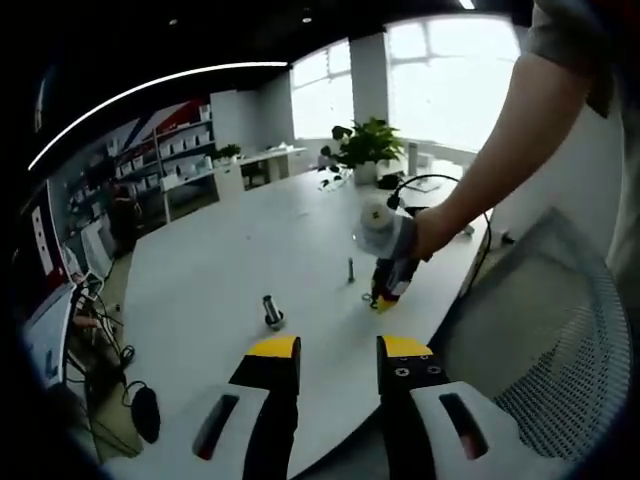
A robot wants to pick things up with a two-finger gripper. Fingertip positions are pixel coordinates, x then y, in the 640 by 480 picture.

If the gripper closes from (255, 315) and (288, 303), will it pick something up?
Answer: Yes

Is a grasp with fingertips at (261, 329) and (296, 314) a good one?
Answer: No

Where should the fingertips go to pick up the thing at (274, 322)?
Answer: [[259, 323], [284, 299]]

